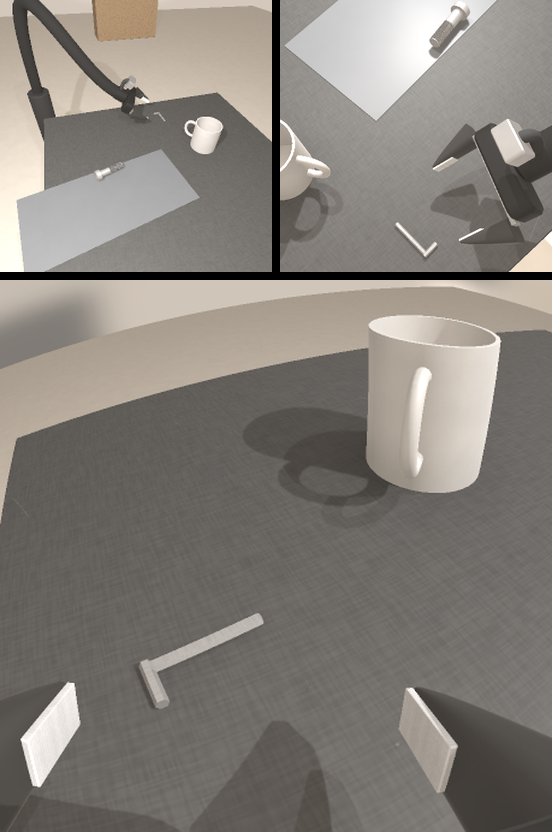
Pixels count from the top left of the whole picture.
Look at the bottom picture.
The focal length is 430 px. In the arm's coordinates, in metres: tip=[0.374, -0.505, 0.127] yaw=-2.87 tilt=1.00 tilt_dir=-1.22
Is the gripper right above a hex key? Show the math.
Hex key: at (188, 653)
Where the gripper would land if lowered vertically: (254, 767)
Error right in the image ≈ -0.028 m
Error up in the image ≈ 0.051 m
Image right, in the arm's axes = (cos(yaw), sin(yaw)) = (cos(-2.87), sin(-2.87)) = (-0.963, -0.268)
Image up, in the arm's axes = (-sin(yaw), cos(yaw)) = (0.268, -0.963)
Move = error right × image right + error up × image up = -0.028 × (-0.963, -0.268) + 0.051 × (0.268, -0.963) = (0.041, -0.042) m
Goal = tip + move = (0.374, -0.505) + (0.041, -0.042) = (0.415, -0.547) m
Length of the move = √(0.041² + (-0.042)²) = 0.059 m
Lined up (within 0.02 m)? 0.059 ≥ 0.02, so no
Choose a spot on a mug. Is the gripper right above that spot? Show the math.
Mug: at (444, 407)
Where the gripper would land if lowered vertically: (254, 767)
Error right in the image ≈ 0.117 m
Error up in the image ≈ 0.160 m
Image right, in the arm's axes = (cos(yaw), sin(yaw)) = (cos(-2.87), sin(-2.87)) = (-0.963, -0.268)
Image up, in the arm's axes = (-sin(yaw), cos(yaw)) = (0.268, -0.963)
Move = error right × image right + error up × image up = 0.117 × (-0.963, -0.268) + 0.160 × (0.268, -0.963) = (-0.070, -0.185) m
Goal = tip + move = (0.374, -0.505) + (-0.070, -0.185) = (0.304, -0.690) m
Length of the move = √((-0.070)² + (-0.185)²) = 0.198 m
Lined up (within 0.02 m)? 0.198 ≥ 0.02, so no
